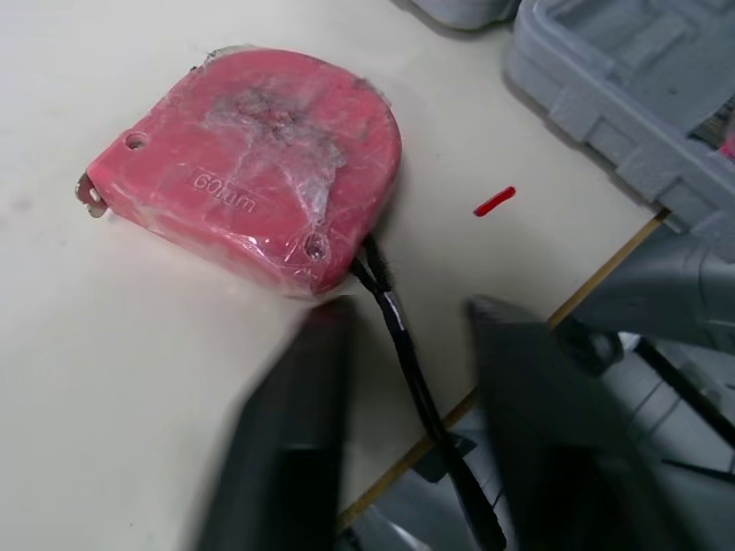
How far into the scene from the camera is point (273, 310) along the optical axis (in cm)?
9.8

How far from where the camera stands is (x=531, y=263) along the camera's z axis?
114mm

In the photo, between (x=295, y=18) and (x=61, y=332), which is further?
(x=295, y=18)

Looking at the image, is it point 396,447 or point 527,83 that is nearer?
point 396,447

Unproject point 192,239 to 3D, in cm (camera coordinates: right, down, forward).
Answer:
(-3.7, -0.7, 9.6)

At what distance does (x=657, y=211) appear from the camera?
0.126 meters

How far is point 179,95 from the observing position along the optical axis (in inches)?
4.09

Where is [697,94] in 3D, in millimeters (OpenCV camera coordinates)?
(109, -58, 144)

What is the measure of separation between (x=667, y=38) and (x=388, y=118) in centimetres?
11.8

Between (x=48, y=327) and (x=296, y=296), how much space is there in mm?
51

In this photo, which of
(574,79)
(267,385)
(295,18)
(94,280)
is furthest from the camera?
(295,18)

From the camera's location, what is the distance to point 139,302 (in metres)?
0.096

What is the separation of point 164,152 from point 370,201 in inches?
1.81

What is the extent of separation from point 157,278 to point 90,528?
0.049m

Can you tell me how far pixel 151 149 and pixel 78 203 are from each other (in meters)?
0.024

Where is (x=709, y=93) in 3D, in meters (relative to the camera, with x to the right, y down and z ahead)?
(0.113, -0.059, 0.144)

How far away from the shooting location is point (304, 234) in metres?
0.092

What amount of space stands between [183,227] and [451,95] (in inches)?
3.48

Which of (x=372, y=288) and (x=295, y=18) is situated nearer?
(x=372, y=288)

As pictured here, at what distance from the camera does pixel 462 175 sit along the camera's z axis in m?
0.123

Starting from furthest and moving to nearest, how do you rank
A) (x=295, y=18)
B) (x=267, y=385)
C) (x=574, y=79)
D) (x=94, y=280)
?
(x=295, y=18) → (x=574, y=79) → (x=94, y=280) → (x=267, y=385)

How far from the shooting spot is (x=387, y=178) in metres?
0.102

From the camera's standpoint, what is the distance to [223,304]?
0.098 meters
